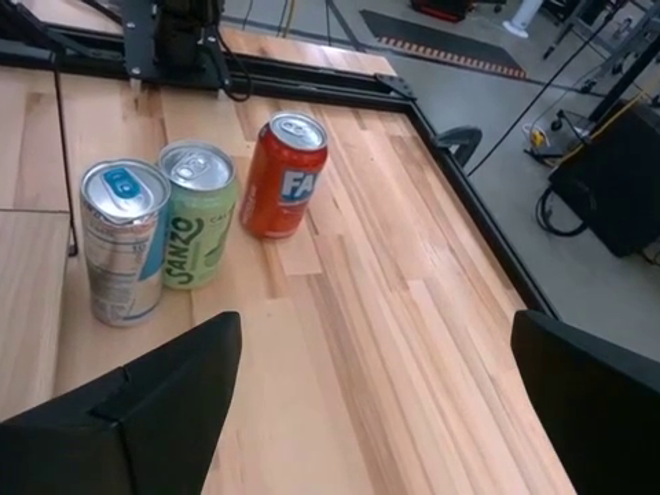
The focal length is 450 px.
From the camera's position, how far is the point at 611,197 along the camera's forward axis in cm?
227.4

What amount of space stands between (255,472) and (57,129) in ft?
1.31

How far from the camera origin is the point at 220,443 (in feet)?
1.08

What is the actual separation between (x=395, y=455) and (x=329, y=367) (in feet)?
0.30

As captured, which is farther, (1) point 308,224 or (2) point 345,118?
(2) point 345,118

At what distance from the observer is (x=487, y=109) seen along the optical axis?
9.914 ft

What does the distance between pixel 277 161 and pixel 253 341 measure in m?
0.16

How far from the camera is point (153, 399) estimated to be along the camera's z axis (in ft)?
0.22

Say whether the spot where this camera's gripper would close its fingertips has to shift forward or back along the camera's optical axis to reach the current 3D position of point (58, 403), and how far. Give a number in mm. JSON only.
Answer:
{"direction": "back", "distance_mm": 46}

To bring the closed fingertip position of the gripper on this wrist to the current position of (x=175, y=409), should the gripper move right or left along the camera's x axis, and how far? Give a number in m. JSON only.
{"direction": "left", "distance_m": 0.038}

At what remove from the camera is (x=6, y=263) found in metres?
0.32

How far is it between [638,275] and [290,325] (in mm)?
2515

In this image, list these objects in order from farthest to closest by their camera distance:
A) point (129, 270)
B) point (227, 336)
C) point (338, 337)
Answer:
1. point (338, 337)
2. point (129, 270)
3. point (227, 336)

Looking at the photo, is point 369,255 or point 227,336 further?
point 369,255

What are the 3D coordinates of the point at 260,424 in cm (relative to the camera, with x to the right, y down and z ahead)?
(-5.4, 13.7, 34.7)

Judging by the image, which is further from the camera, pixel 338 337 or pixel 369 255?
pixel 369 255

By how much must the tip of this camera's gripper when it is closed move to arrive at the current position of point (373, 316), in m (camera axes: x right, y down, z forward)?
(0.031, 0.051, 0.345)

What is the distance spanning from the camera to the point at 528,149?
284.8cm

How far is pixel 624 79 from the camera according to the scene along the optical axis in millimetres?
2918

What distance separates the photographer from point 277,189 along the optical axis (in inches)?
16.38

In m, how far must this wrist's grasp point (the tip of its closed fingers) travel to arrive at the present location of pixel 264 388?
0.28

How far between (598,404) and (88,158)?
50.1 cm

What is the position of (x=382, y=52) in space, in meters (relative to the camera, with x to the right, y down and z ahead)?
(0.361, -1.322, 3.034)

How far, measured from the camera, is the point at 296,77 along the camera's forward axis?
27.36 inches

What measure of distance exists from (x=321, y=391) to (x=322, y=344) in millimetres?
46

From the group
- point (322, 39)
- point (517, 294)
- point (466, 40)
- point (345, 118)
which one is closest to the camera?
point (517, 294)

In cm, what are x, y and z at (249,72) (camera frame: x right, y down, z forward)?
(-11.8, -25.7, 65.9)
